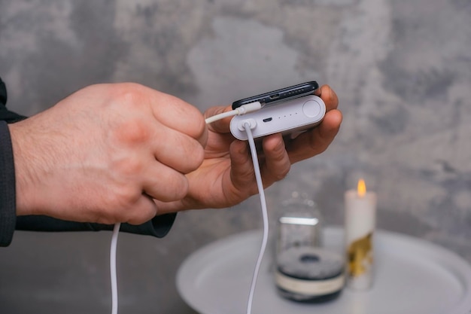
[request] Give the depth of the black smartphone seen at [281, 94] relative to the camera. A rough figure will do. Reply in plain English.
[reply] The black smartphone seen at [281, 94] sits about 66 cm away.
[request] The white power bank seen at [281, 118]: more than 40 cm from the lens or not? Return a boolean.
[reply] true
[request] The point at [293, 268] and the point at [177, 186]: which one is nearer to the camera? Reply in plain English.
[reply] The point at [177, 186] is closest.
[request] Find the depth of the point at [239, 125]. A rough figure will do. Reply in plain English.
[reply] Close to 69 cm.
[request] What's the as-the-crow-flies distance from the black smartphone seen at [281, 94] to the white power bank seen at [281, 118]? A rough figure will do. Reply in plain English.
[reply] I get 3 cm.
